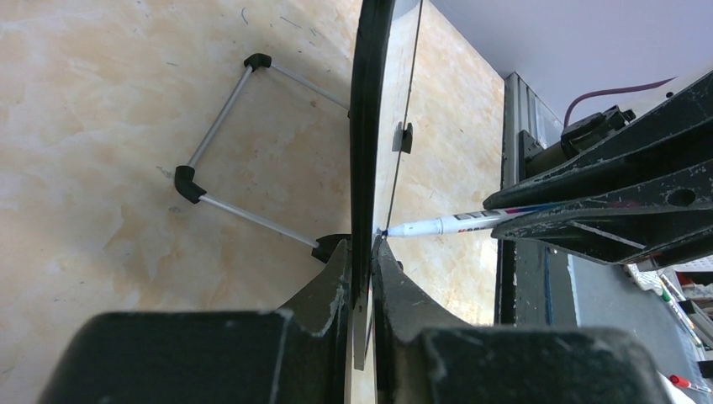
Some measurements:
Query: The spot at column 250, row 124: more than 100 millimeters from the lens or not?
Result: Yep.
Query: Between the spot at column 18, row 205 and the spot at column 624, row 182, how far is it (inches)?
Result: Approximately 11.6 inches.
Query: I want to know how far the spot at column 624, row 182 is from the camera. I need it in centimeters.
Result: Approximately 17.4 centimeters.
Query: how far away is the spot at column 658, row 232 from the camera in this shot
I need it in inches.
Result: Approximately 7.1 inches.
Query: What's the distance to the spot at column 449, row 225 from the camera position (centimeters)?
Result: Approximately 19.0 centimeters.
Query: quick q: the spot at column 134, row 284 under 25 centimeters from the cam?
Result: Yep.
